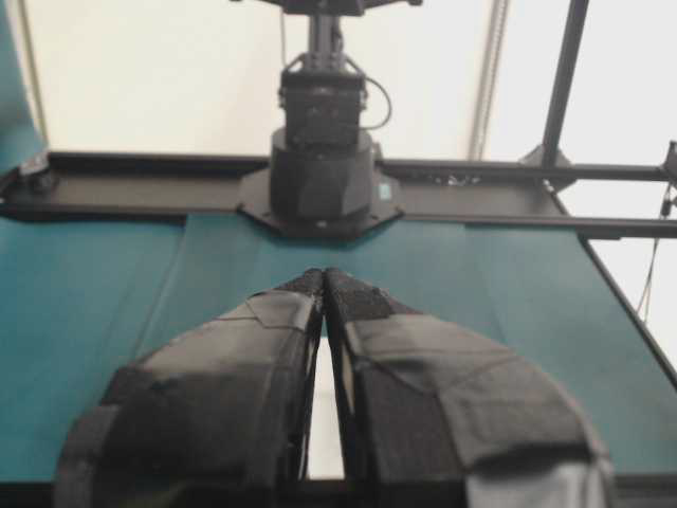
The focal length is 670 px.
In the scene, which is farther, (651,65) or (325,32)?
(651,65)

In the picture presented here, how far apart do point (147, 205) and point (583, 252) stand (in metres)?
0.485

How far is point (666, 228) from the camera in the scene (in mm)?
764

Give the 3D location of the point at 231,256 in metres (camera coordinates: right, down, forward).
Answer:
(-0.096, 0.007, 0.681)

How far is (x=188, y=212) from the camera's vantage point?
0.749 meters

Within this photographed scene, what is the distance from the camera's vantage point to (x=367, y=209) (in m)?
0.753

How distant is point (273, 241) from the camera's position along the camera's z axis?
2.328 feet

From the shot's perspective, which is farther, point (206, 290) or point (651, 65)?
point (651, 65)

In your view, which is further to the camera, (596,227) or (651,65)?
(651,65)

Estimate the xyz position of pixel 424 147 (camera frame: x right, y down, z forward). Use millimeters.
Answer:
(195, -202, 1334)

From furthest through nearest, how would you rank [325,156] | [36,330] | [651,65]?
[651,65]
[325,156]
[36,330]

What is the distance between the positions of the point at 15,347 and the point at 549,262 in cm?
52.5

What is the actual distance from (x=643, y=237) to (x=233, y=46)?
0.816 meters

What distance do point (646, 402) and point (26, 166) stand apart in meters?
0.716

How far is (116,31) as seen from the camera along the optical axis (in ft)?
4.117

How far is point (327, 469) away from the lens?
1.553 feet

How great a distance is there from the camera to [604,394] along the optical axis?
54.8cm

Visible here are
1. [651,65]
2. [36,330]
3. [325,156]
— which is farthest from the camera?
[651,65]

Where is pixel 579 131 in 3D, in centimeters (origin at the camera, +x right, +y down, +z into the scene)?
(49.4, -23.1, 131.4)

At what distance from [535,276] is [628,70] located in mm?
760

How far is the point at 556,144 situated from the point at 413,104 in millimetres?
466

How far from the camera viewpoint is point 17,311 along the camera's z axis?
61.1cm

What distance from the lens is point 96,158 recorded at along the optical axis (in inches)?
32.87
